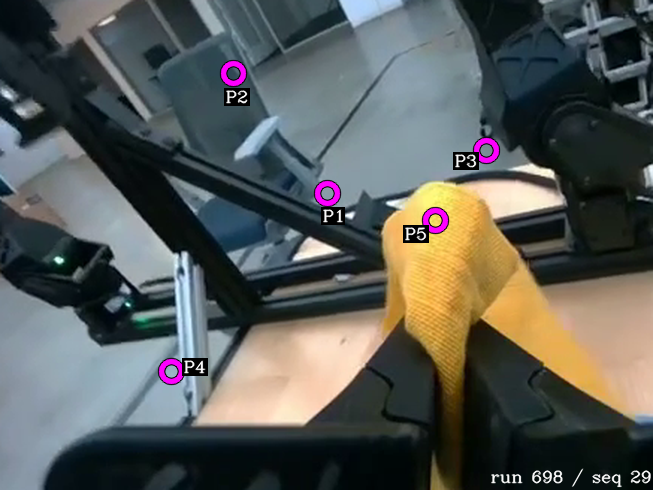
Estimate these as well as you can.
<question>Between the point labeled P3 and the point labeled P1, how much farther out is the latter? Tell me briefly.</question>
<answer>The gap is 52 centimeters.</answer>
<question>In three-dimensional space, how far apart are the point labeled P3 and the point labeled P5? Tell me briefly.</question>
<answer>Estimated: 227 centimeters.</answer>
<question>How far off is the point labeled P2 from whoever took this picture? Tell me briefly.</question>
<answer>197 centimeters.</answer>
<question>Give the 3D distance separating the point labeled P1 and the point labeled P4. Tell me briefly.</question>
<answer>The distance is about 120 centimeters.</answer>
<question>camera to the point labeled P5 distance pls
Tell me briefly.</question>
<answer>It's roughly 9 centimeters from the lens.</answer>
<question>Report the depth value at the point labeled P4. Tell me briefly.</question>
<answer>227 centimeters or so.</answer>
